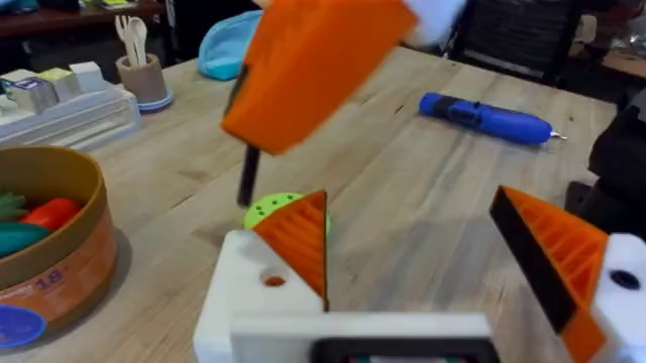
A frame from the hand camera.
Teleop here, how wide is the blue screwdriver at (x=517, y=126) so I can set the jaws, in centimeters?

Roughly 4.4 cm

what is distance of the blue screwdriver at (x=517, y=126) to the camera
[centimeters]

Roughly 57.0 cm

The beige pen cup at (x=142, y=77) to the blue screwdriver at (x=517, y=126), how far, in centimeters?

Roughly 56.8 cm

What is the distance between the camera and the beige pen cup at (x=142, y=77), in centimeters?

Roughly 53.3 cm

